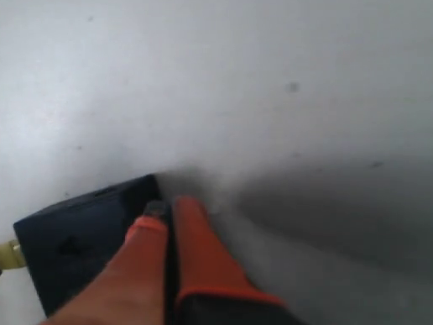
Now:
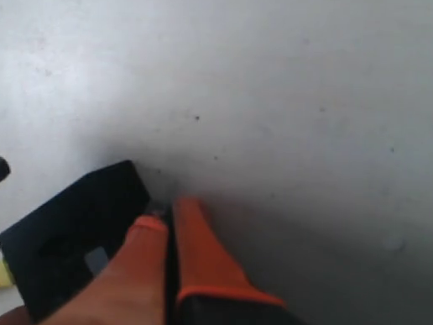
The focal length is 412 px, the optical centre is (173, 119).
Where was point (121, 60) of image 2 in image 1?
[22, 119]
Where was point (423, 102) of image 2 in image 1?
[195, 108]
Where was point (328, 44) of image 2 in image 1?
[136, 81]
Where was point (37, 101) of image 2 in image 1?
out of view
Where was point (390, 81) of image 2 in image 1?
[175, 98]
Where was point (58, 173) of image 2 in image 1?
[2, 215]
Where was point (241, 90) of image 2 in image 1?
[97, 124]
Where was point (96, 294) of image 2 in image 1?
on the gripper
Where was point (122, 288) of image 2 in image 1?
on the gripper
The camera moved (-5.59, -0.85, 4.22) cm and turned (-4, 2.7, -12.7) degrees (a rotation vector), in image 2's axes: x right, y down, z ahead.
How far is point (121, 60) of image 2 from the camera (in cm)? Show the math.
In image 1: (22, 119)
Lens distortion: small
Without the rotation = (22, 119) rotated by (4, -2.7, 12.7) degrees = (6, 54)
Shift in x = 6 - 121 = -115 px
Pixels from centre = 6 - 173 = -167 px
Depth = (focal length * move right - pixels from centre * move ahead) / shift = (412 * (-5.59) - (-167) * 4.22) / (-115) = (-2303.08 - (-704.74)) / (-115) = -1598.34 / (-115) = 13.9 cm
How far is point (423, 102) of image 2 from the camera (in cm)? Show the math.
In image 1: (195, 108)
Lens distortion: small
Without the rotation = (195, 108) rotated by (4, -2.7, 12.7) degrees = (181, 82)
Shift in x = 181 - 423 = -242 px
Pixels from centre = 181 - 173 = 8 px
Depth = (focal length * move right - pixels from centre * move ahead) / shift = (412 * (-5.59) - 8 * 4.22) / (-242) = (-2303.08 - 33.76) / (-242) = -2336.84 / (-242) = 9.7 cm
